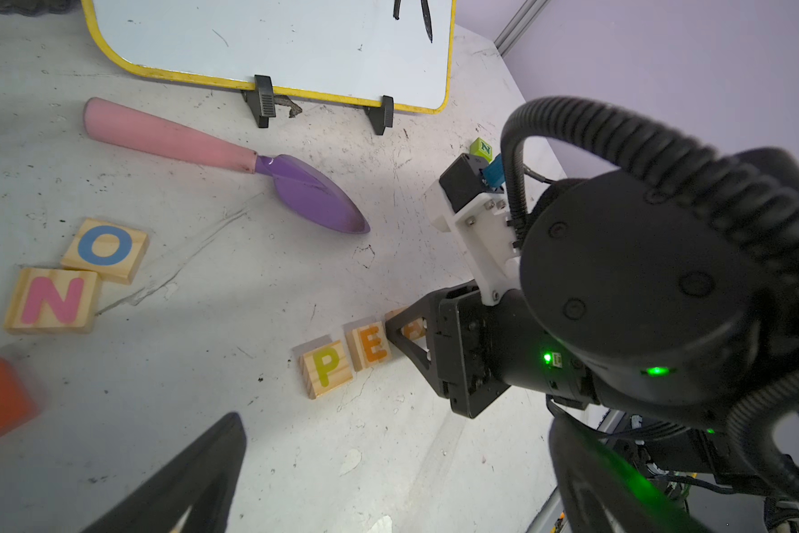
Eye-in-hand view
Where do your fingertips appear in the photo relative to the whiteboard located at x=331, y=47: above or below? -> below
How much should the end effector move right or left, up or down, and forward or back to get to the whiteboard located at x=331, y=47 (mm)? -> 68 to the left; 128 up; 294 forward
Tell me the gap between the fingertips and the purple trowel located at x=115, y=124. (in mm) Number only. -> 253
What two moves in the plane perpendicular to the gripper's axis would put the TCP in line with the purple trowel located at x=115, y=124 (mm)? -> 188 to the left; 72 up
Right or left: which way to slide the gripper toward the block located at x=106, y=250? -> left
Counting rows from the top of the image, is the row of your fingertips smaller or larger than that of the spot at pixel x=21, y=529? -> smaller
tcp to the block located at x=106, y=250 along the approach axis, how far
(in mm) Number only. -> 98
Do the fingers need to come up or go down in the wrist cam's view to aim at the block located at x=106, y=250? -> up
